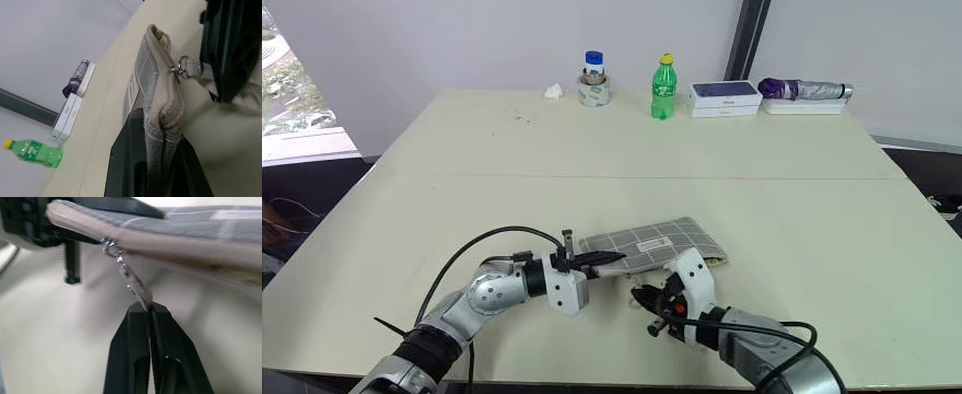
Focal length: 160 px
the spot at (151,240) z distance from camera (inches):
3
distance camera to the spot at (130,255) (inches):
3
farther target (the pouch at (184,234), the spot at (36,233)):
spot at (36,233)
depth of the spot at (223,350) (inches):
3
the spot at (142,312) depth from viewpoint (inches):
3
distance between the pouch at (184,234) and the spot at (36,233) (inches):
4
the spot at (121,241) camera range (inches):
3
